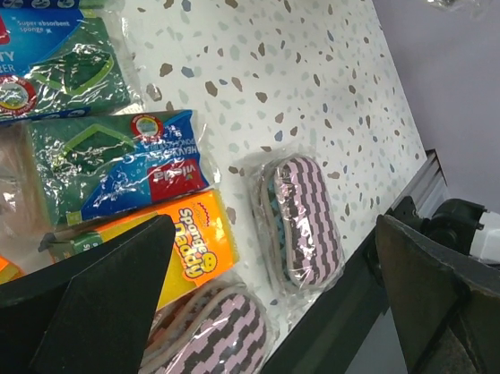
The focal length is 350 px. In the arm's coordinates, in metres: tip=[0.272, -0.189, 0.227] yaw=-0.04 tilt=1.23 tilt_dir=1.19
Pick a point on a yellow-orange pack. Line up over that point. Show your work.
Yellow-orange pack: pixel (203, 252)
Where the gripper would land: (107, 235)
Gap right in the picture: about 0.057 m
Gap up in the picture: about -0.014 m
Picture right, in the arm's axes = (cos(yaw), sin(yaw)) = (cos(-0.04), sin(-0.04)) = (0.999, -0.040)
Picture up, in the arm's axes = (-sin(yaw), cos(yaw)) = (0.040, 0.999)
Move = gap right * picture right + gap up * picture up = 0.057 * (0.999, -0.040) + (-0.014) * (0.040, 0.999) = (0.056, -0.016) m
Target = tip + move = (0.272, -0.189) + (0.056, -0.016) = (0.328, -0.205) m
Length of the move = sqrt(0.056^2 + (-0.016)^2) = 0.058 m
Lined up before moving (within 0.02 m)? 0.058 >= 0.02, so no
